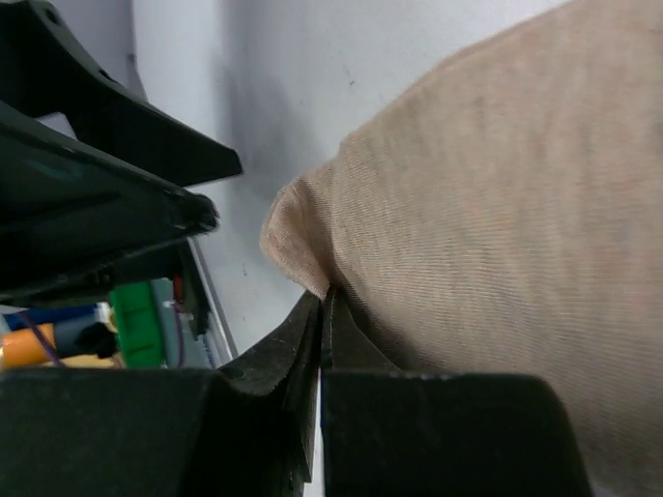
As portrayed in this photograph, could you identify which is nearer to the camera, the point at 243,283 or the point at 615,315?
the point at 615,315

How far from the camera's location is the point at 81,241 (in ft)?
0.503

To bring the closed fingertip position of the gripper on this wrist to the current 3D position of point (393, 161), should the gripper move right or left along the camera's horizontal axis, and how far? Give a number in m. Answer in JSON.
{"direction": "right", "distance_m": 0.020}

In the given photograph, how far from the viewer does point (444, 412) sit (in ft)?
0.104

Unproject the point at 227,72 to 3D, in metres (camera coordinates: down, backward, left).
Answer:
(-0.094, -0.220, 0.061)

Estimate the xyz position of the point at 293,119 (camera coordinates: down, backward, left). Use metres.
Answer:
(-0.051, -0.163, 0.018)

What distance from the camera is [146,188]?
14.8 centimetres

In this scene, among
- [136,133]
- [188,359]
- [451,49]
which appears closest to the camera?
[451,49]

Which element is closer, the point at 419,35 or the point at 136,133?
the point at 419,35

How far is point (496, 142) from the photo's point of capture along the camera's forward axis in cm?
8.5

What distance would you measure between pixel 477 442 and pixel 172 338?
2.325 ft

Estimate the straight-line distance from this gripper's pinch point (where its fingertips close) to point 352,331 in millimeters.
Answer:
50

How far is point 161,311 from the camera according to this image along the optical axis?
70.4 centimetres

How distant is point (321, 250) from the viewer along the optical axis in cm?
14.4

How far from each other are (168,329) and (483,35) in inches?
27.38

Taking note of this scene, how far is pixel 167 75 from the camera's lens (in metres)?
0.351

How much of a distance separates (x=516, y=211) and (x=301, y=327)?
56 mm

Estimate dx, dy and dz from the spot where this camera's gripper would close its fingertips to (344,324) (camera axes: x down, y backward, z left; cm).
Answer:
(0.2, 4.4, -0.6)

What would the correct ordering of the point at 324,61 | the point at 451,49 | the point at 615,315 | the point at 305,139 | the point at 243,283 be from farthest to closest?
the point at 243,283, the point at 305,139, the point at 324,61, the point at 451,49, the point at 615,315

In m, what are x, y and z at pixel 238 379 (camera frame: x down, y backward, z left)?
(0.023, -0.070, 0.017)

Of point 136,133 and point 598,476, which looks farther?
point 136,133

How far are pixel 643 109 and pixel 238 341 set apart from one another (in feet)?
0.924

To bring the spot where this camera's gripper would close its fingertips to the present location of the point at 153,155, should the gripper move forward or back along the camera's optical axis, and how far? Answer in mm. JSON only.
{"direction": "forward", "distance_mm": 63}

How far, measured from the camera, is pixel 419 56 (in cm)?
10.0

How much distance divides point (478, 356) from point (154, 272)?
373 millimetres

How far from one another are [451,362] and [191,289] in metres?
0.319

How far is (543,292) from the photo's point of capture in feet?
0.269
